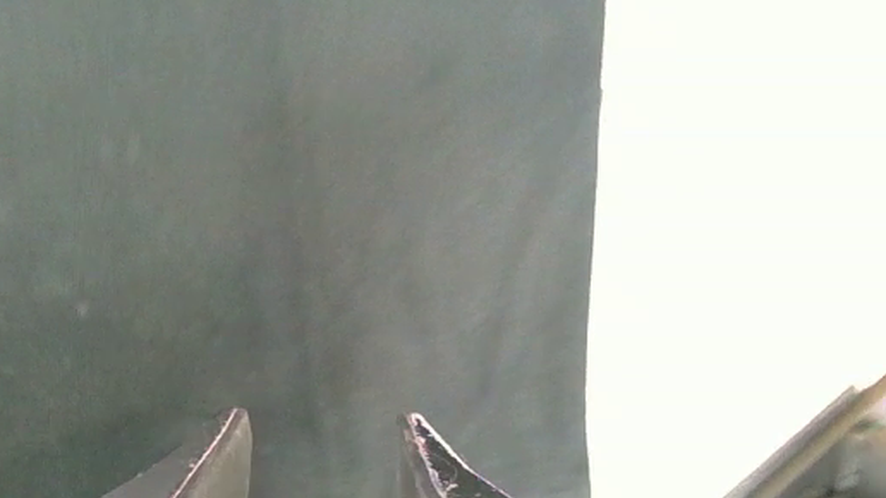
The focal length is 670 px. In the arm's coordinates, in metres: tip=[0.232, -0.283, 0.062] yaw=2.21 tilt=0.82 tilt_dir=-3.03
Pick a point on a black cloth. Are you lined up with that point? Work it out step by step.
Black cloth: pixel (162, 163)
Where the gripper would land, going straight down: (235, 369)
Offset right in the image ≈ -0.019 m
Offset up in the image ≈ 0.059 m
Image right, in the arm's axes = (cos(yaw), sin(yaw)) = (cos(2.21), sin(2.21)) = (-0.597, 0.803)
Image up, in the arm's axes = (-sin(yaw), cos(yaw)) = (-0.803, -0.597)
Move = offset right × image right + offset up × image up = -0.019 × (-0.597, 0.803) + 0.059 × (-0.803, -0.597) = (-0.036, -0.050) m
Target = tip + move = (0.232, -0.283) + (-0.036, -0.050) = (0.196, -0.333) m
Length of the move = √((-0.036)² + (-0.050)²) = 0.062 m
Lined up (within 0.02 m)? 0.062 ≥ 0.02, so no
